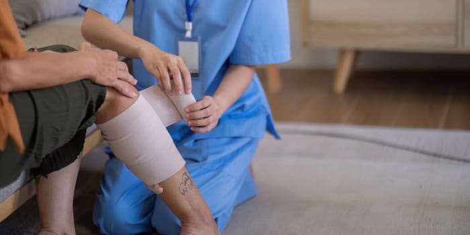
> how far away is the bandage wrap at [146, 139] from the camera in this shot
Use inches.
Roughly 85.1 inches from the viewpoint.
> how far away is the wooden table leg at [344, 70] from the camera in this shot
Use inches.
Roughly 155.4 inches from the viewpoint.
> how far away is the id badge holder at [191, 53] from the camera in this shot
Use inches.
Roughly 96.9 inches from the viewpoint.
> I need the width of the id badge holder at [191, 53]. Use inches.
Probably around 2.1 inches.
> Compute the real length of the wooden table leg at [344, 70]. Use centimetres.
Probably 18.4 centimetres.
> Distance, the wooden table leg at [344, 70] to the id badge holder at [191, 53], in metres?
About 1.583 metres apart.
